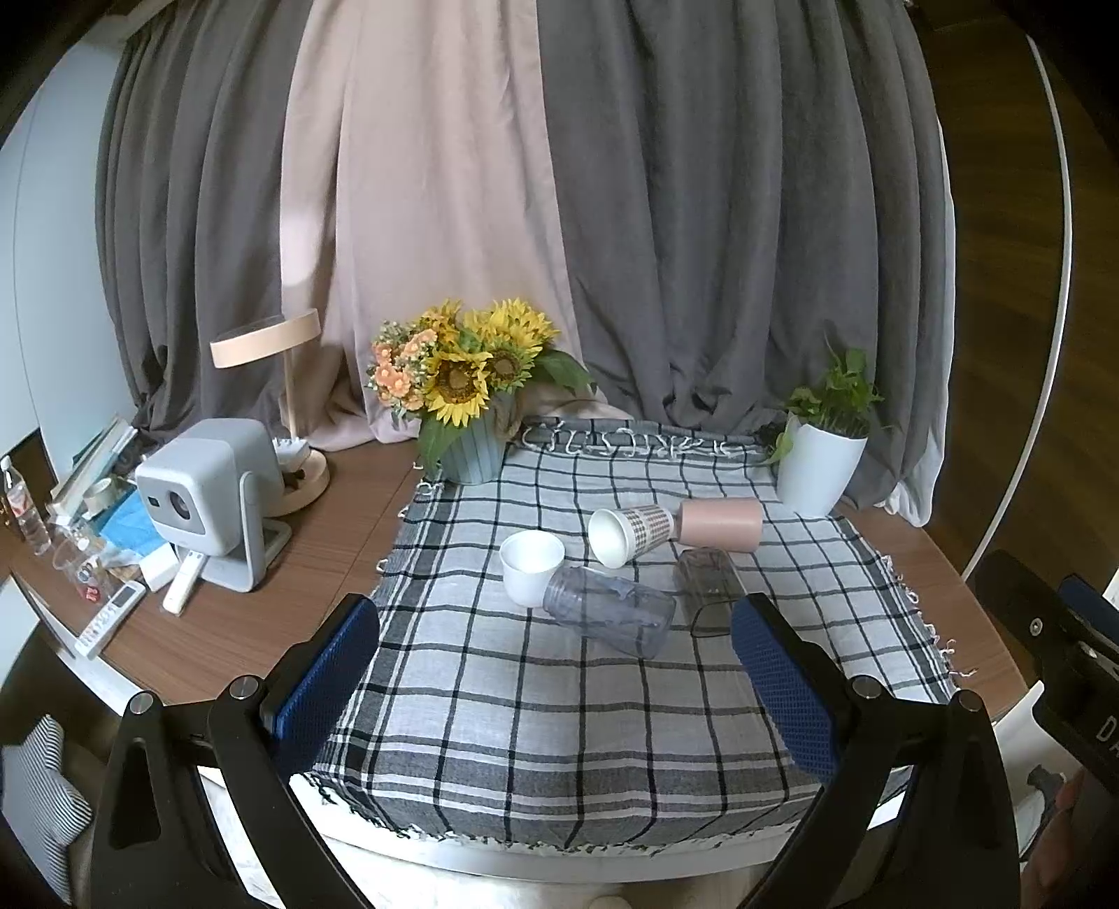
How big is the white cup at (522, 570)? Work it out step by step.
Real span ≈ 8.2 cm
Endpoints: (509, 598), (543, 531)
Apparent span = √((543 - 509)² + (598 - 531)²) = 75 px
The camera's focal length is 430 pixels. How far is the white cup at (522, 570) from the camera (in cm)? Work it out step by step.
Distance = focal length · real span / apparent span = 430 · 8.2 / 75 = 47.0 cm
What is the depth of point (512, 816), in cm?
25.8
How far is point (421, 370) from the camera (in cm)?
48.1
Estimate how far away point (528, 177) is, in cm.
55.6
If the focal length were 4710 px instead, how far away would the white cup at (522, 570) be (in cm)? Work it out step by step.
Distance = focal length · real span / apparent span = 4710 · 8.2 / 75 = 515.0 cm
